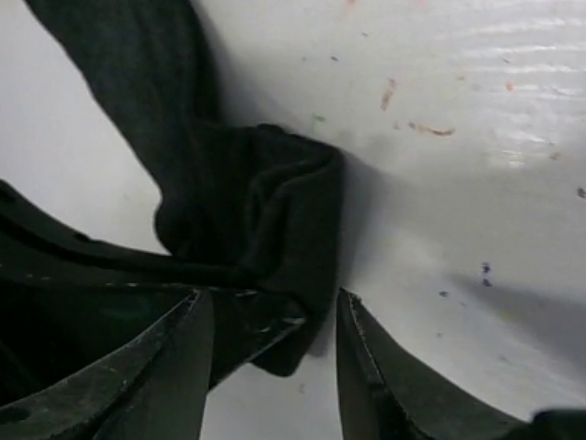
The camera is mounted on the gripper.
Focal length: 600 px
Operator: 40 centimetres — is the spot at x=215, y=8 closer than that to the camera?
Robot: Yes
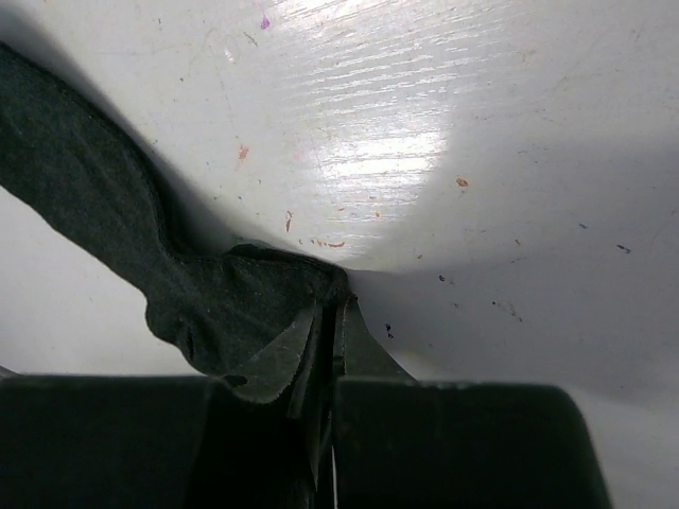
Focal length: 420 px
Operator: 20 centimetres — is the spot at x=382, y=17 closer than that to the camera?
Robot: Yes
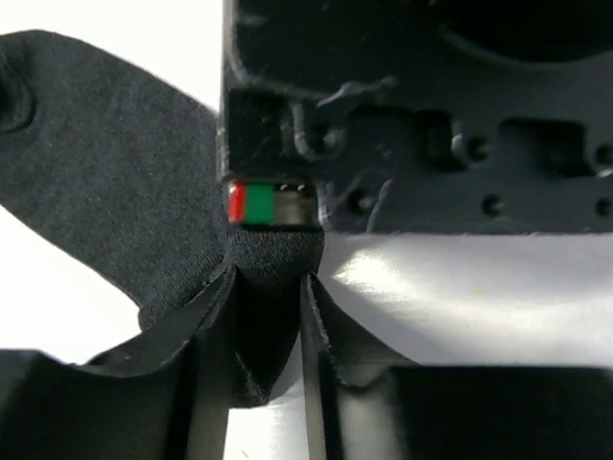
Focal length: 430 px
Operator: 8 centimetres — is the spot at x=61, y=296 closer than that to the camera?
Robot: No
